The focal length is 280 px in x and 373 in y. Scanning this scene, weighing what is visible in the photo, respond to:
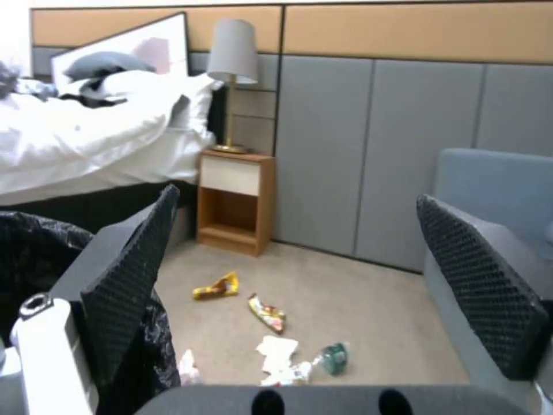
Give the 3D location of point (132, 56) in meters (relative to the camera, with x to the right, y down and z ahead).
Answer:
(-0.923, -0.728, 1.780)

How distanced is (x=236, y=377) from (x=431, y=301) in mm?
970

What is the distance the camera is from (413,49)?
4.822ft

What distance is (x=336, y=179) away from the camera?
165.6 cm

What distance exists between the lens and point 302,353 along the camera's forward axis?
34.01 inches

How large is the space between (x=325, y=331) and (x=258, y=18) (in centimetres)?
140.7

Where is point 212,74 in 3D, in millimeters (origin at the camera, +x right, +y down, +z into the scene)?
(-362, -563, 1576)

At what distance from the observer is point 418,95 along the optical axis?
58.43 inches

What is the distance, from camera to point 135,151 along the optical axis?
1121 millimetres

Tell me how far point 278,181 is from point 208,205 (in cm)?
44.3

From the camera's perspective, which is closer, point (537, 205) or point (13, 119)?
point (13, 119)

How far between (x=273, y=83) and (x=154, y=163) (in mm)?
805

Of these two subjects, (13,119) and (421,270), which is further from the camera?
(421,270)

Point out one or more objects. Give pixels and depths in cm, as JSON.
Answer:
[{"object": "lamp", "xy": [232, 52], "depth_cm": 149.1}]

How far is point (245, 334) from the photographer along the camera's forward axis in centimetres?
92.8

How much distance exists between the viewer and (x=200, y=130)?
5.221ft

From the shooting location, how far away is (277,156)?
5.711 ft

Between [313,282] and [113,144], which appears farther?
[313,282]
